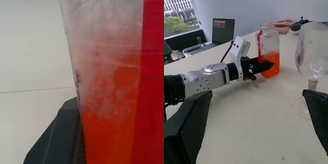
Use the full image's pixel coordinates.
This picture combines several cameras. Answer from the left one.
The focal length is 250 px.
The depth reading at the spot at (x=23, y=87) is 184 millimetres.
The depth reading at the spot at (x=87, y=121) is 67 millimetres.
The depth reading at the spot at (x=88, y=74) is 61 millimetres.
